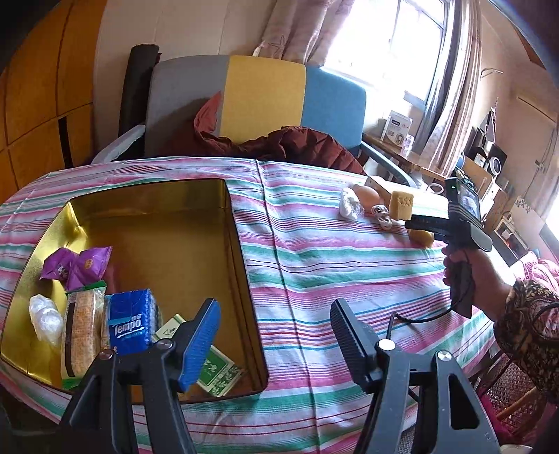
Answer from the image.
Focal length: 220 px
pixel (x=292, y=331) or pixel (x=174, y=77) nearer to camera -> pixel (x=292, y=331)
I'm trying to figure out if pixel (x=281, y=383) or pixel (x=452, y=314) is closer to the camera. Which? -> pixel (x=281, y=383)
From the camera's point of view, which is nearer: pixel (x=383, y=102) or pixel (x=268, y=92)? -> pixel (x=268, y=92)
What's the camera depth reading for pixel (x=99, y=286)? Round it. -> about 16 centimetres
